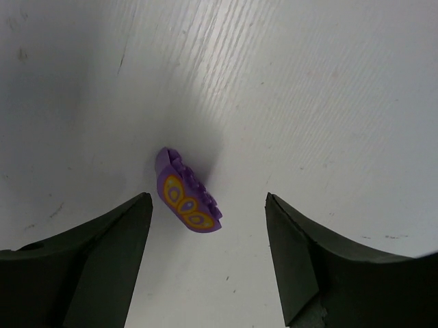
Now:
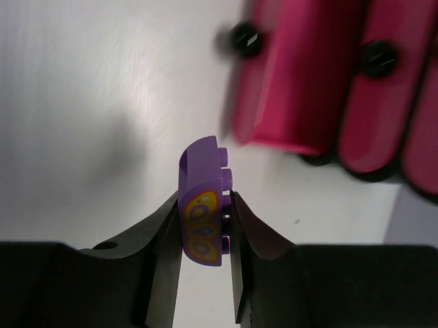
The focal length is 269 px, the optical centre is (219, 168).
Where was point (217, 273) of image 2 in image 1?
[357, 171]
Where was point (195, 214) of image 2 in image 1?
moved
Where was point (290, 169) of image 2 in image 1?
out of view
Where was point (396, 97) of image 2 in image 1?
out of view
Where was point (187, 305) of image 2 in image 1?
[311, 195]
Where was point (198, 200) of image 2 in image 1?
moved
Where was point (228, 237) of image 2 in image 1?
on the gripper
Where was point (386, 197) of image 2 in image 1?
out of view
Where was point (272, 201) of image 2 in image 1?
out of view
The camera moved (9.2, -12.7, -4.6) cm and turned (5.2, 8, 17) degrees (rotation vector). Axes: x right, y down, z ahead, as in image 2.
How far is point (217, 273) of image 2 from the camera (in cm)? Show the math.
In image 1: (357, 171)
Lens distortion: small
Corrected for the turn = (357, 171) rotated by (-5.2, -8, -17) degrees = (312, 161)
Shift in y = 161 − 273 = -112 px
Pixels from centre = 161 − 168 = -7 px
Depth = (focal length × move down − pixels from centre × move ahead) / shift = (269 × (-12.7) − (-7) × (-4.6)) / (-112) = (-3416.3 − 32.2) / (-112) = -3448.5 / (-112) = 30.8 cm
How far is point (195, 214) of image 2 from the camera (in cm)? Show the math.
In image 1: it moved, so can't triangulate
Depth by eye ≈ 11.7 cm
